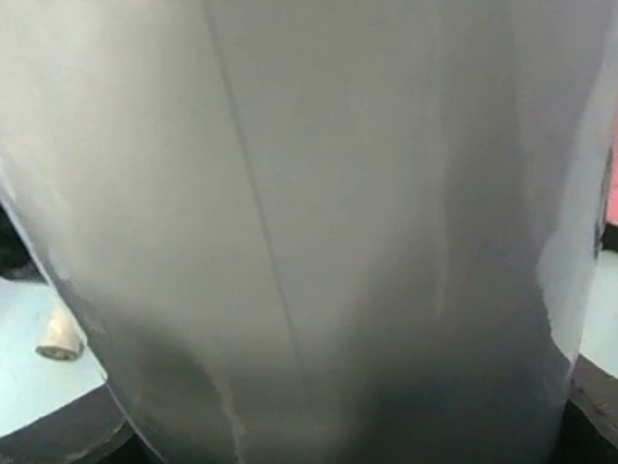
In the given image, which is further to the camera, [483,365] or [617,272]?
[617,272]

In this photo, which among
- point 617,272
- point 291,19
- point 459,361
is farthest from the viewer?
point 617,272

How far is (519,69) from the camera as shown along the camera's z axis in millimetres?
53

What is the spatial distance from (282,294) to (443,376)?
0.063 ft

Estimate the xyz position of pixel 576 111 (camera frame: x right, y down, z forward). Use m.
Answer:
(0.022, -0.010, 0.058)

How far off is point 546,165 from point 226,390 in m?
0.036

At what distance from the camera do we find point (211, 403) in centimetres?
7.2

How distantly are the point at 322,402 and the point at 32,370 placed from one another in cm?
55.7

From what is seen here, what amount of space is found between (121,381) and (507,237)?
46 millimetres

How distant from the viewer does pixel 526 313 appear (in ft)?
0.229

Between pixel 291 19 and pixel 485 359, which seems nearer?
pixel 291 19

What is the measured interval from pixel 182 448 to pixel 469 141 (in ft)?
0.164

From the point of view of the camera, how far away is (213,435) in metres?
0.077

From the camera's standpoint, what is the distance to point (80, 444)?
0.084 metres

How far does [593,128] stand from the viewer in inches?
2.42

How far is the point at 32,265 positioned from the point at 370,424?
13.01 inches

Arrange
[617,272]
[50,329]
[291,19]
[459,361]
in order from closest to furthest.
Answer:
1. [291,19]
2. [459,361]
3. [617,272]
4. [50,329]

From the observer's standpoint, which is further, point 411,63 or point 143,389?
point 143,389

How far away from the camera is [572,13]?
0.053 m

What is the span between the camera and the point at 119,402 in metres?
0.089

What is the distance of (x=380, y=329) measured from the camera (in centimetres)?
6.3

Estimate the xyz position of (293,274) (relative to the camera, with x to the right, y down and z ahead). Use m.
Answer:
(-0.001, 0.003, 0.059)

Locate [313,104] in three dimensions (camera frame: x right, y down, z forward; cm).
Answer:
(0.0, -0.9, 5.1)
